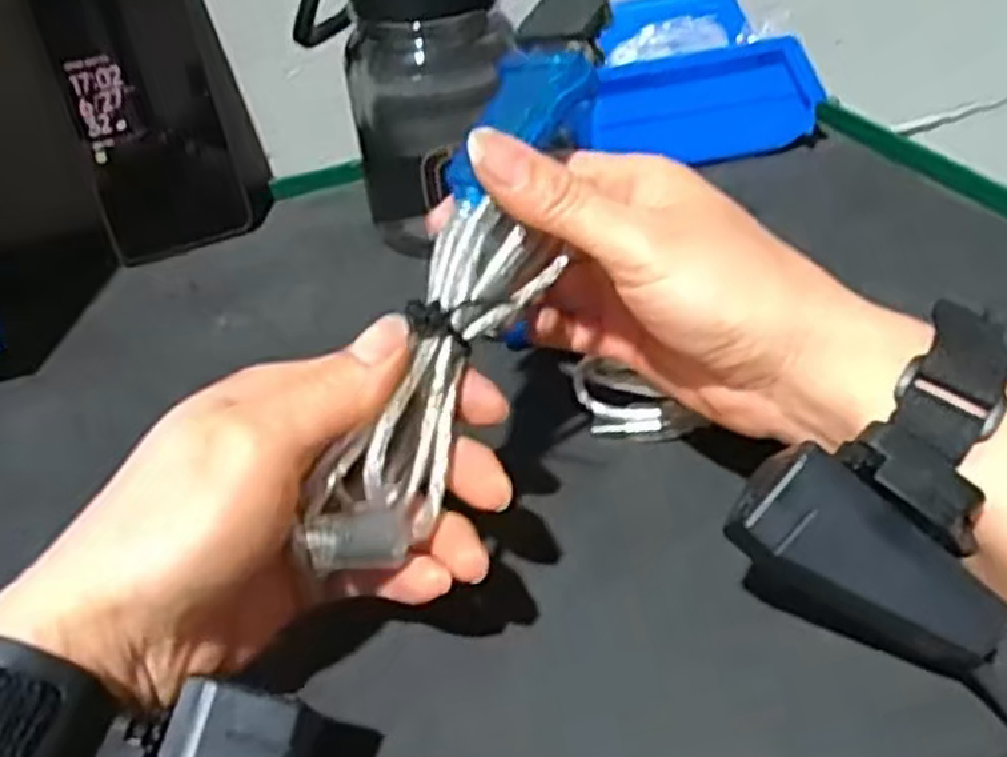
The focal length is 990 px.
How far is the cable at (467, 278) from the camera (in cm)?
30.3
